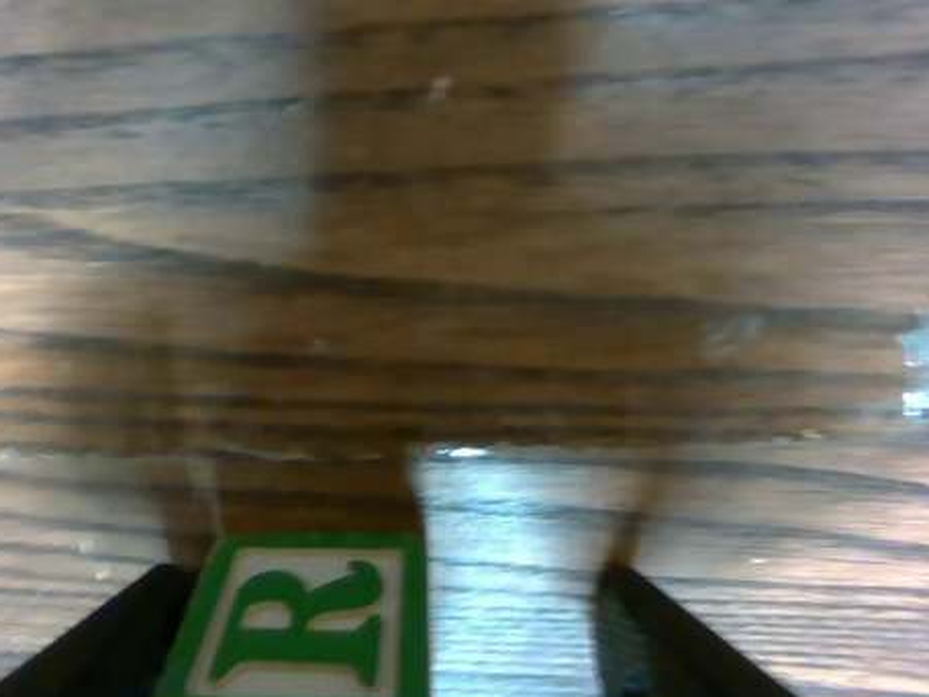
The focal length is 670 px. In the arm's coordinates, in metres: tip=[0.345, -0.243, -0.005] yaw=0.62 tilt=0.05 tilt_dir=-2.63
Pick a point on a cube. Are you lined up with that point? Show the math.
Cube: at (301, 655)
Going straight down, the gripper lands at: (377, 588)
Offset right in the image: about -0.007 m
Offset up in the image: about 0.010 m (measured parallel to the ground, though from here the point appears below the landing spot)
Image right, in the arm's axes = (cos(yaw), sin(yaw)) = (cos(0.62), sin(0.62)) = (0.814, 0.581)
Image up, in the arm's axes = (-sin(yaw), cos(yaw)) = (-0.581, 0.814)
Move = offset right * image right + offset up * image up = -0.007 * (0.814, 0.581) + 0.010 * (-0.581, 0.814) = (-0.012, 0.004) m
New position = tip + move = (0.345, -0.243) + (-0.012, 0.004) = (0.333, -0.239) m
Length of the move = sqrt((-0.012)^2 + 0.004^2) = 0.013 m
Lined up (within 0.02 m)? 0.013 < 0.02, so yes
